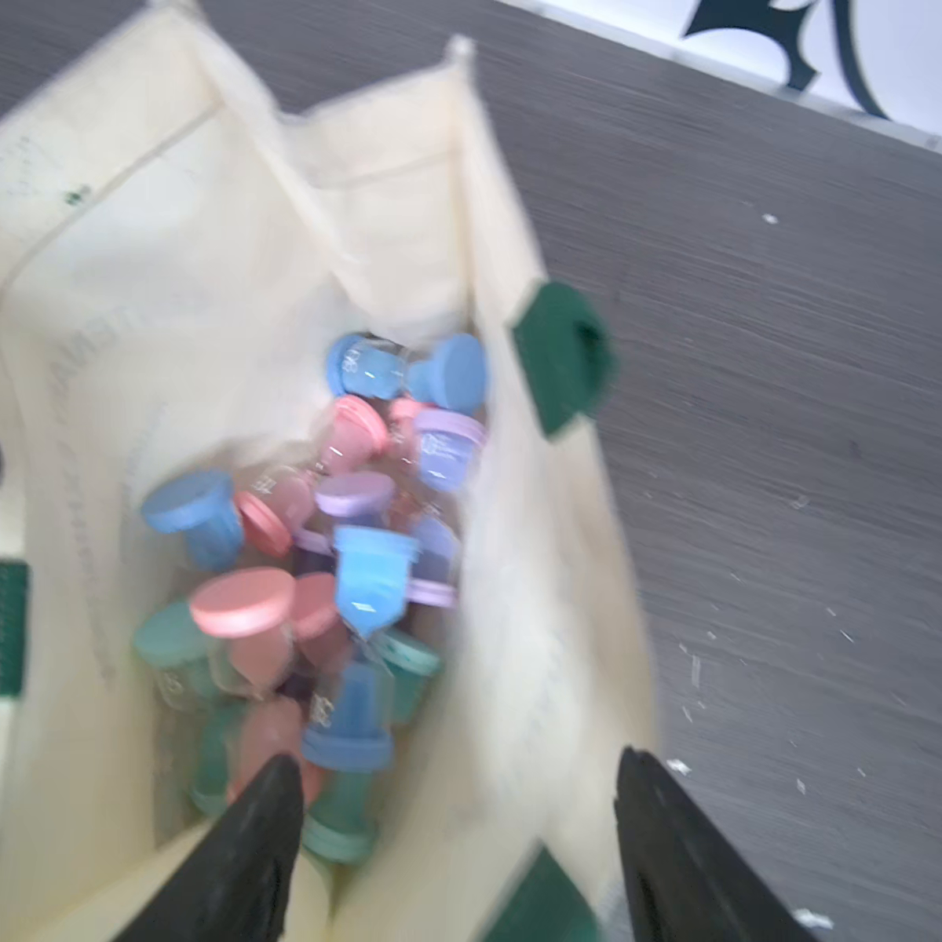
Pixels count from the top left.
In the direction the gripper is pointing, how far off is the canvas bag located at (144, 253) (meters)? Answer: 0.148 meters in the pointing direction.
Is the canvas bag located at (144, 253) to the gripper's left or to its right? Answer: Pretty sure it's left.
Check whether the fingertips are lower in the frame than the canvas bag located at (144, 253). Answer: Yes.
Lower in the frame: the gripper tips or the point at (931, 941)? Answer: The point at (931, 941) is lower in the frame.
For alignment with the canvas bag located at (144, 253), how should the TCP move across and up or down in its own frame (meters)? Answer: It's 0.127 meters to the left and 0.068 meters up.
